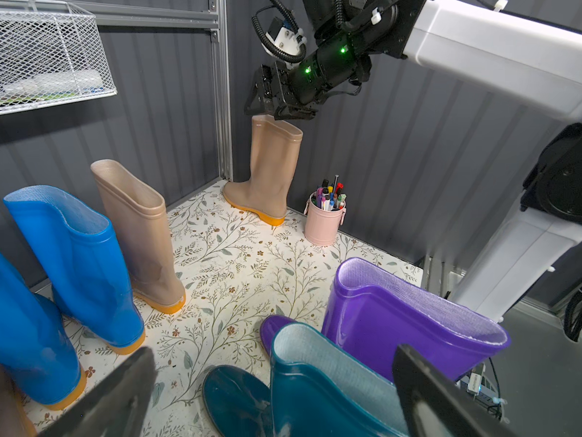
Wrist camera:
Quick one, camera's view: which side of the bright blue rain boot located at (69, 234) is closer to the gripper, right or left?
right
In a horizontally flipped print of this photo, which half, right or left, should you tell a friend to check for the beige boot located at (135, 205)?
right
